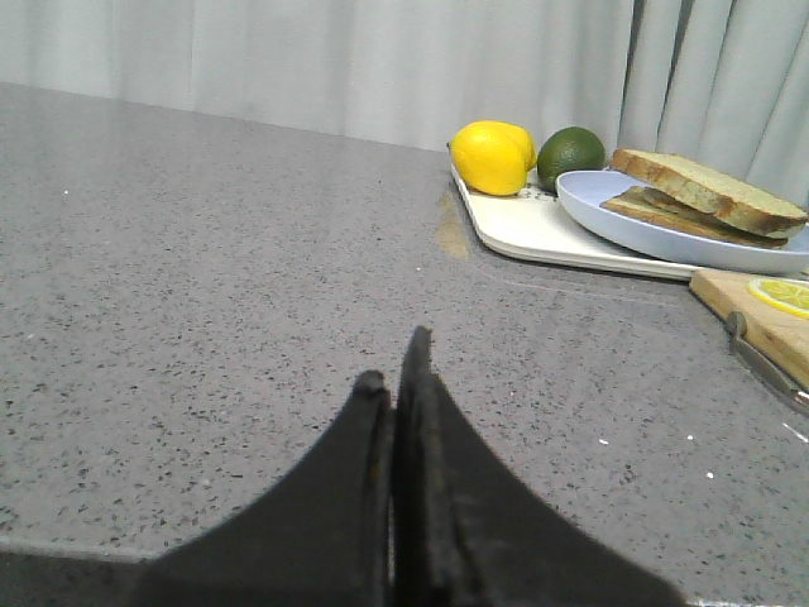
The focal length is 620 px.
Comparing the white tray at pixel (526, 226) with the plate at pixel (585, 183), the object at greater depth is the plate.
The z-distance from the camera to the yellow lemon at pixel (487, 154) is 58.3 centimetres.
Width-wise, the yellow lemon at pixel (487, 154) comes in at 6.2 centimetres.
